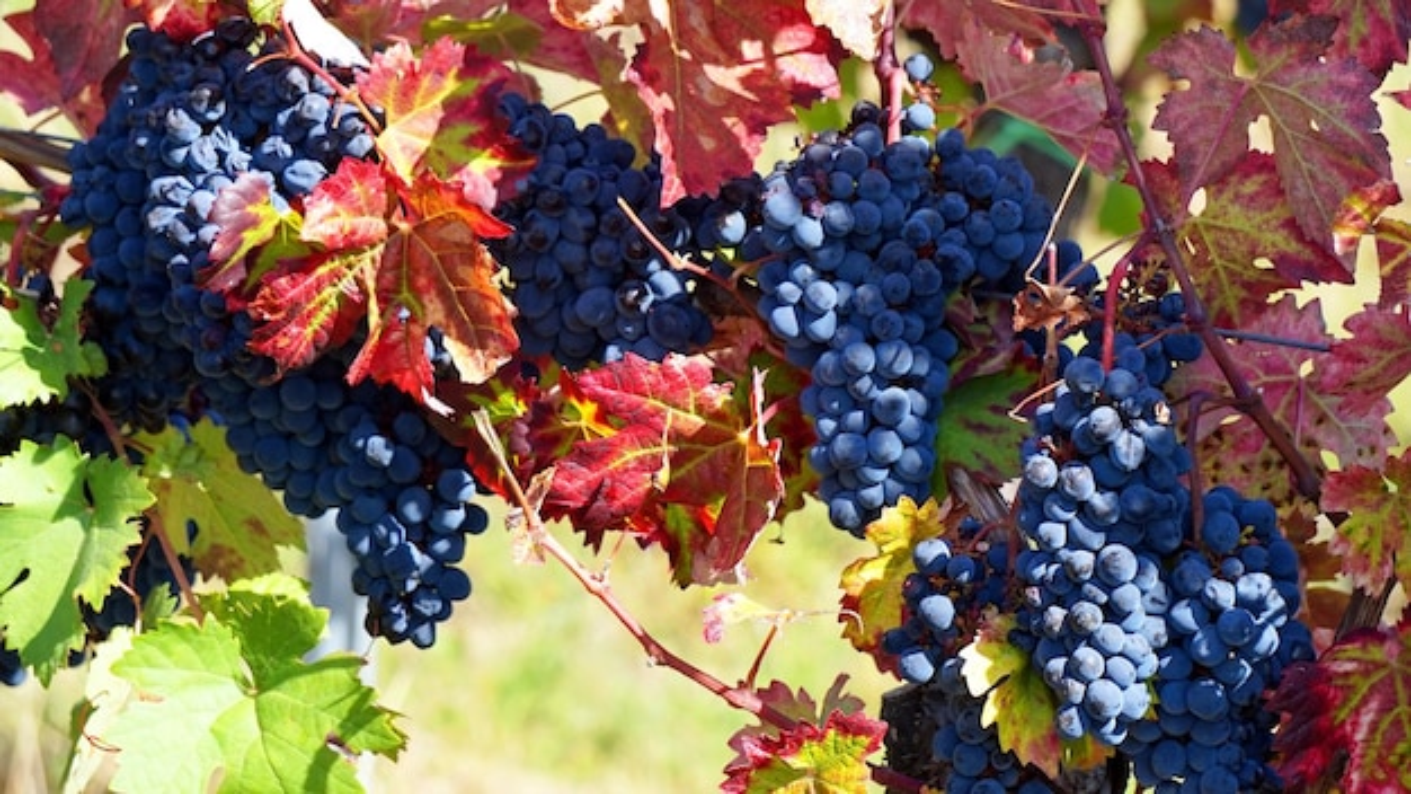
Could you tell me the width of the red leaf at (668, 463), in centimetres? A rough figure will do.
9 cm
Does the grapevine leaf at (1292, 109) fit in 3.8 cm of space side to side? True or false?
False
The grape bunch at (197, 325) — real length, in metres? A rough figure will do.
I'd put the grape bunch at (197, 325) at 0.26 m.
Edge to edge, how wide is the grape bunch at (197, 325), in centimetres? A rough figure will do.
Maybe 14 cm.
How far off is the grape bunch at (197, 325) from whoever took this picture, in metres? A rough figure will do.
It's roughly 1.04 m from the lens.
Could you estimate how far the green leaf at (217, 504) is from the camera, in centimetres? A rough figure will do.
I'd say 117 cm.
